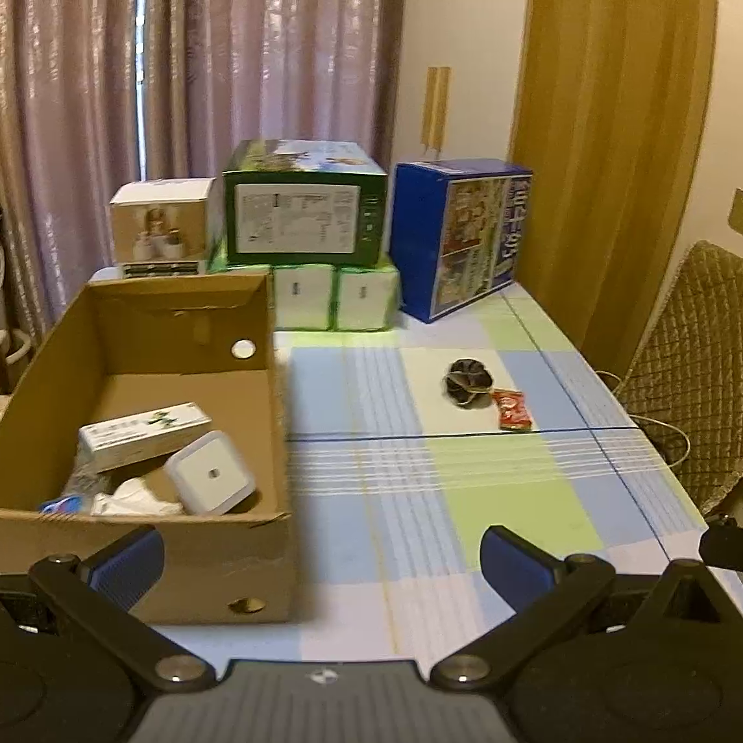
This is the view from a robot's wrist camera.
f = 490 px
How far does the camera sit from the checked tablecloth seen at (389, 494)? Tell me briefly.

The depth is 46.5cm.

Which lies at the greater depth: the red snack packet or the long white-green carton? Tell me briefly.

The red snack packet is farther.

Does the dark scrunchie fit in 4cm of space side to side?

no

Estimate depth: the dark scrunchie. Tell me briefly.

It's 55.9cm away.

